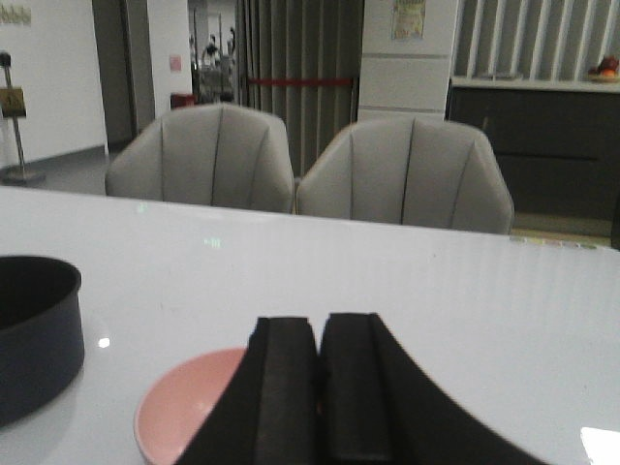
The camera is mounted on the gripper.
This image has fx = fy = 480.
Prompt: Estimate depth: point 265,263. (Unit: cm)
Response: I'd say 71.4 cm.

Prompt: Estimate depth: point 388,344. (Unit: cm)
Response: I'd say 9.9 cm.

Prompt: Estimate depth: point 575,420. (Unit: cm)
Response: I'd say 40.9 cm.

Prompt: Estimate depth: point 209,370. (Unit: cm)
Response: I'd say 39.3 cm.

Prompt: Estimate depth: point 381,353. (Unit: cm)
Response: I'd say 9.6 cm.

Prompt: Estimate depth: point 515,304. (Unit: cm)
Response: I'd say 60.7 cm.

